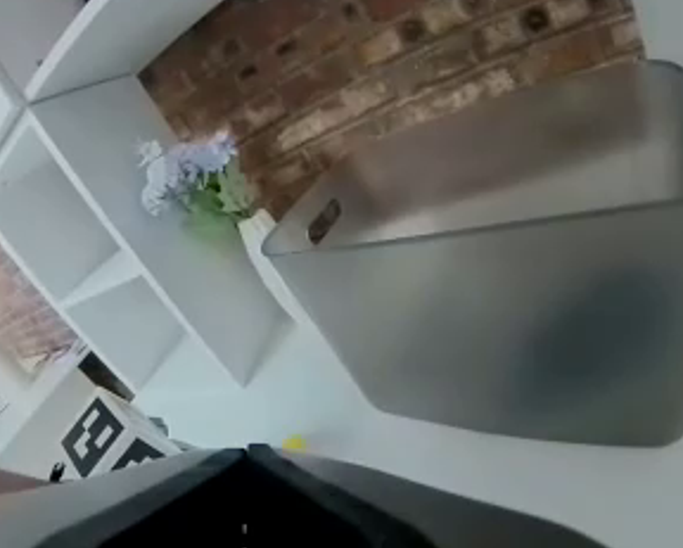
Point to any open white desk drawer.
open white desk drawer not found
Please report the distance between the lens and the box at [551, 276]. I need it in m. Leave out the unit.
0.192
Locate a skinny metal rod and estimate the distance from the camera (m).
no skinny metal rod in view
